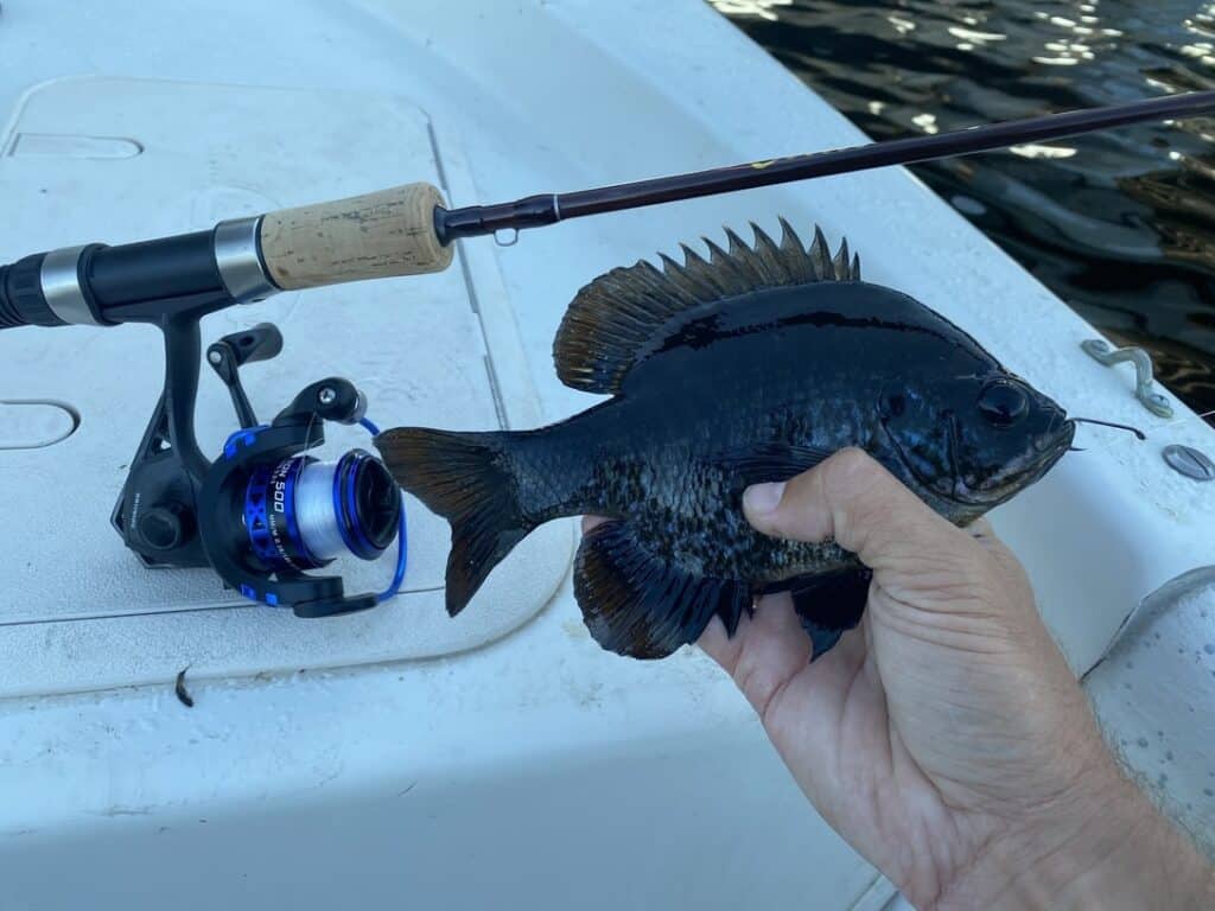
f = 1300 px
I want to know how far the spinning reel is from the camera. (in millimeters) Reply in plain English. 404 millimetres from the camera.
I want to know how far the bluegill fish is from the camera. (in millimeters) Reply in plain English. 363 millimetres from the camera.
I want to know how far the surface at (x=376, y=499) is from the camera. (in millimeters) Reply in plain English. 413 millimetres from the camera.
